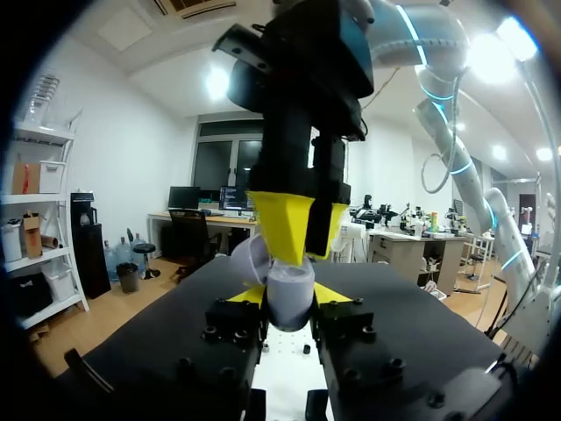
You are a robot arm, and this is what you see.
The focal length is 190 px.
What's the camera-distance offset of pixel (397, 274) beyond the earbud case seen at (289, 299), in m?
0.46 m

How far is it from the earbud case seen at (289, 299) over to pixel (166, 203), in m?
3.16 m

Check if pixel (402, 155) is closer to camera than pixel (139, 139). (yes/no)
no

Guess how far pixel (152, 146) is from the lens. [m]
2.05 m

